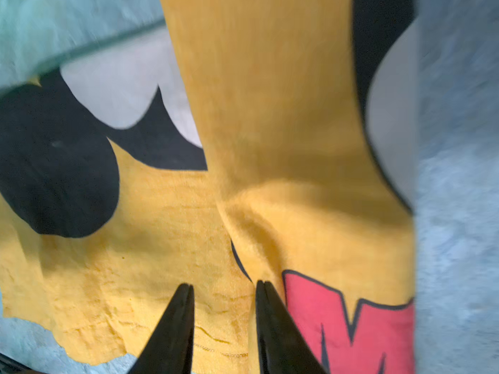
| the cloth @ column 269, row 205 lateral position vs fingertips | 2.9 cm to the right |
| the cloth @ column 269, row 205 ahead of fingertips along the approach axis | 4.9 cm |
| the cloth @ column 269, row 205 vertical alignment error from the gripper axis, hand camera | 0.6 cm up |
